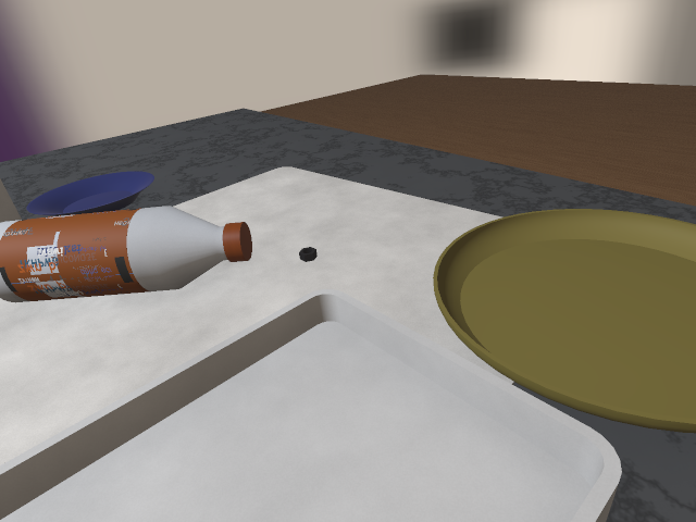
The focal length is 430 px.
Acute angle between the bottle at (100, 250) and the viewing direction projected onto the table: 85 deg
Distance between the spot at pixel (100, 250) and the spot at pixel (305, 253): 15 centimeters
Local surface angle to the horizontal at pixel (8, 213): 90 deg
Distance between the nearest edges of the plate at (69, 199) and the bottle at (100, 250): 12 centimeters
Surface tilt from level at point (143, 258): 74 deg
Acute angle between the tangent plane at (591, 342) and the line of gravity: 90 deg
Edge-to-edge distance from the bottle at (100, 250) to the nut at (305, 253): 4 centimeters
